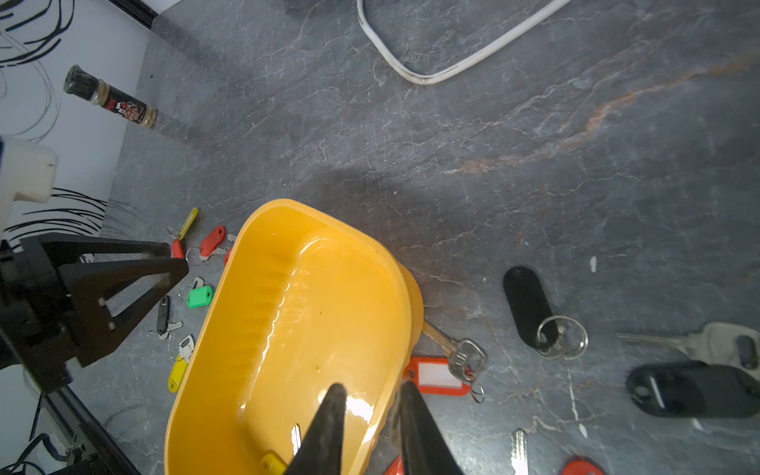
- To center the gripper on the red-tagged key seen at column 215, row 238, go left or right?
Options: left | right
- left
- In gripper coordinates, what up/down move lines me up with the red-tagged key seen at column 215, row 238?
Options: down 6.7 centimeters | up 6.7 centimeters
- down 6.7 centimeters
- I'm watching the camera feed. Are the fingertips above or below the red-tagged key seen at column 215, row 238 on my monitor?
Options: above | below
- below
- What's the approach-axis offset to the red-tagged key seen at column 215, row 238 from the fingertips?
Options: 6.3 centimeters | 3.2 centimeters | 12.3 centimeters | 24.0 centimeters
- 24.0 centimeters
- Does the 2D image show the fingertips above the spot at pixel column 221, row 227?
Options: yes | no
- no
